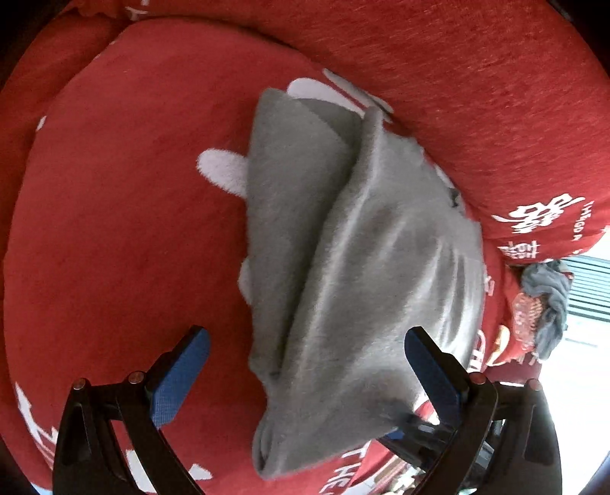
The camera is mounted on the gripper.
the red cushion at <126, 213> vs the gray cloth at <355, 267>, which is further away gray cloth
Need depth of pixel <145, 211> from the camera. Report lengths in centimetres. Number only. 9.1
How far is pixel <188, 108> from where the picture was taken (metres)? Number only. 0.099
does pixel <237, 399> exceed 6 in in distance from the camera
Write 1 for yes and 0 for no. 0
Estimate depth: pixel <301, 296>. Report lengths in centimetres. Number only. 11.8
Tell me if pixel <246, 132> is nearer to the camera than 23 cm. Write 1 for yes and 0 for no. 1
